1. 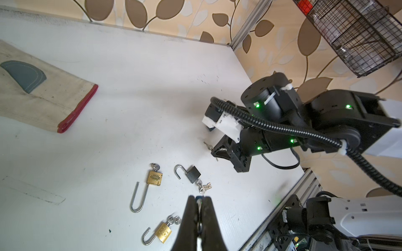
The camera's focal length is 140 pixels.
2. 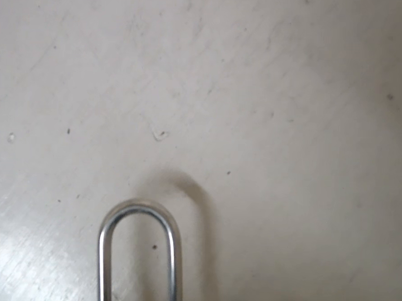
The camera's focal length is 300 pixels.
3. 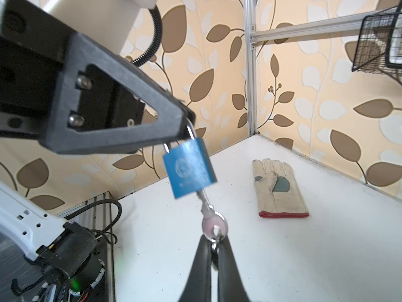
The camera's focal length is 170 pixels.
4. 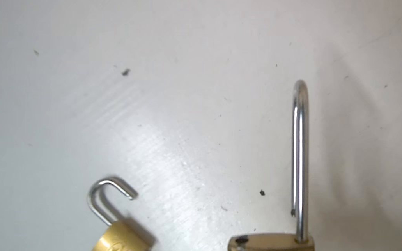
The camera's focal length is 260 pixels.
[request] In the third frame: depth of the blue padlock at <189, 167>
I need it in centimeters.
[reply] 8.6
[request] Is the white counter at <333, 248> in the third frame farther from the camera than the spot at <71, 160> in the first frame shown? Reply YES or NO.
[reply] YES.
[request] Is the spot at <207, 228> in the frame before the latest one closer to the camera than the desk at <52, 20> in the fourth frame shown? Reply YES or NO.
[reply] YES.
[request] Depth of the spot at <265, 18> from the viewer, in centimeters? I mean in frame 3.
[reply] 63.2
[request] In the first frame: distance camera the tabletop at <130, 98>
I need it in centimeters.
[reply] 38.2
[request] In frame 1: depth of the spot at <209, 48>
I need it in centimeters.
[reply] 68.0
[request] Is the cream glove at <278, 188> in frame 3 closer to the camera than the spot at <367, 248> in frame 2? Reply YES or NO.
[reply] NO.
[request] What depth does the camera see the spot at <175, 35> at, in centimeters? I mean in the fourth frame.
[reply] 16.8
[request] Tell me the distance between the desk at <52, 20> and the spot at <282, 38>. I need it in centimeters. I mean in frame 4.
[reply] 14.8
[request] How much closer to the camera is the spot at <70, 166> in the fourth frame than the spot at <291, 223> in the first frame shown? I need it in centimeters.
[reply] 22.4
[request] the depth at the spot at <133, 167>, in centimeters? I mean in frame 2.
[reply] 10.0
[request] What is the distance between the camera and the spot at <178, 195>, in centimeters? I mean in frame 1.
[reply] 33.3
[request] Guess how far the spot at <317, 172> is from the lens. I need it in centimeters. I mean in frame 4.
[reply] 13.2
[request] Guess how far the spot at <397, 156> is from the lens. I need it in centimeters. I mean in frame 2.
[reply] 10.7
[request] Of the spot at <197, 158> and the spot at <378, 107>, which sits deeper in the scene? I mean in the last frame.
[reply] spot at <197, 158>
